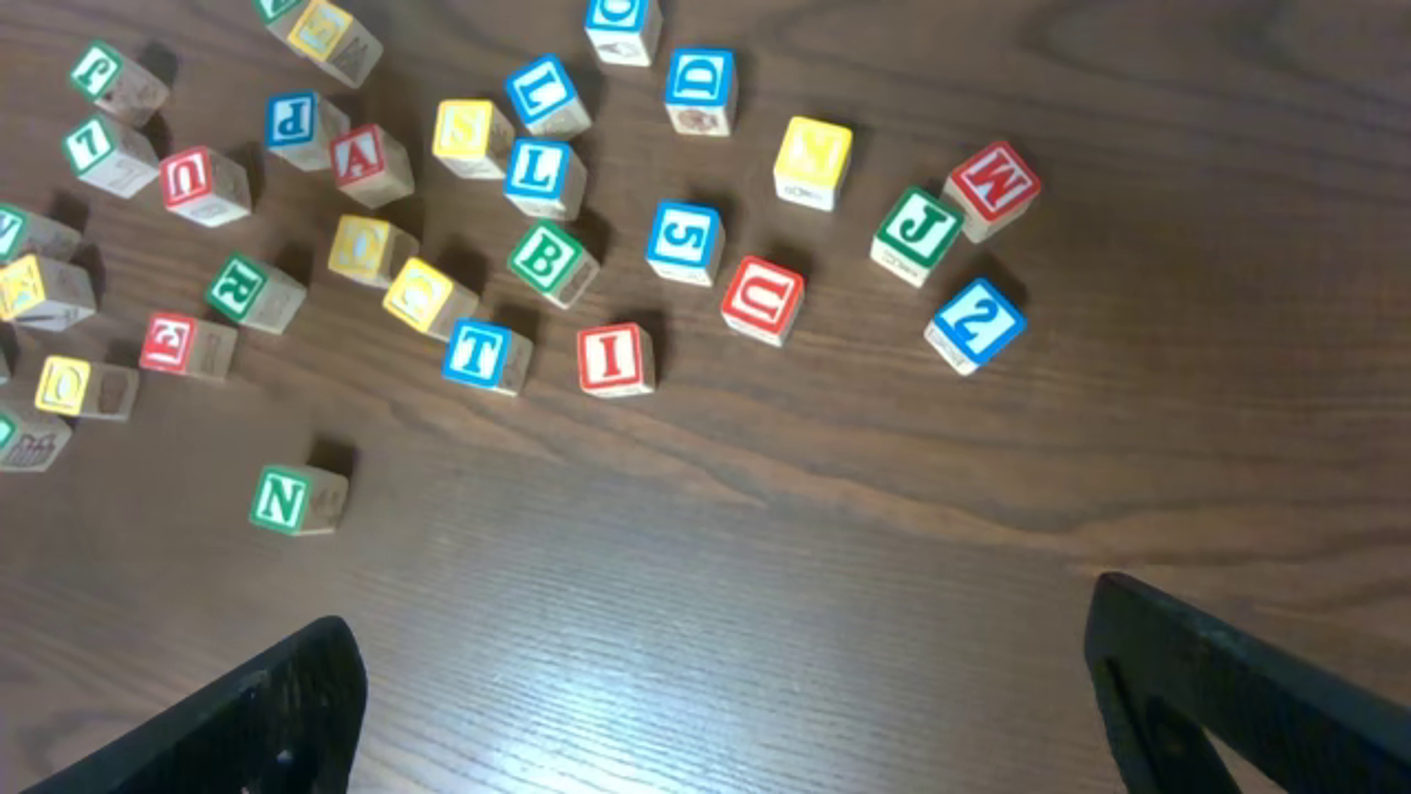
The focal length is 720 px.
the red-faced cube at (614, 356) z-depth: 33.7 cm
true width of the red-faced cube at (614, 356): 3.5 cm
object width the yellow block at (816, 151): 3.0 cm
